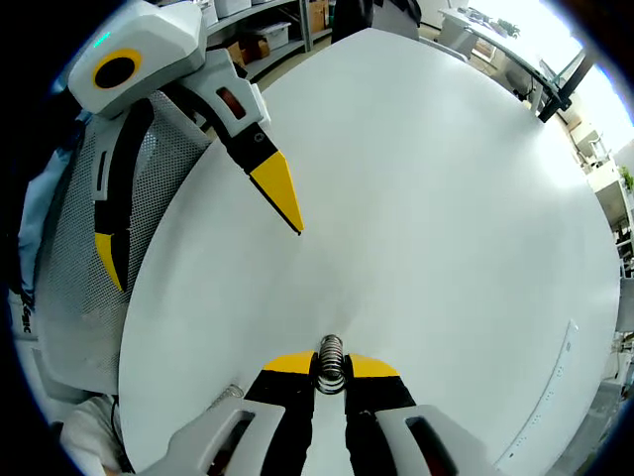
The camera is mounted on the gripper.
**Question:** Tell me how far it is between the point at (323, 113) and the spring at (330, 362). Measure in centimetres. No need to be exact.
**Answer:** Roughly 24 centimetres.

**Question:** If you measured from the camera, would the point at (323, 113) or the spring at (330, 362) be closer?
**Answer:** The spring at (330, 362), it seems.

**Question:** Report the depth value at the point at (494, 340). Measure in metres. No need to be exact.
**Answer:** It's 0.15 metres away.

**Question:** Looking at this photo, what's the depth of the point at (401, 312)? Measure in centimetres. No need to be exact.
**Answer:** Looks like 16 centimetres.

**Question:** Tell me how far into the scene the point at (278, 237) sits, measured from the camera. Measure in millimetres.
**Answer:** 177 millimetres.

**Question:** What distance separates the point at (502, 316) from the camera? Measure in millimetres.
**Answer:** 155 millimetres or so.

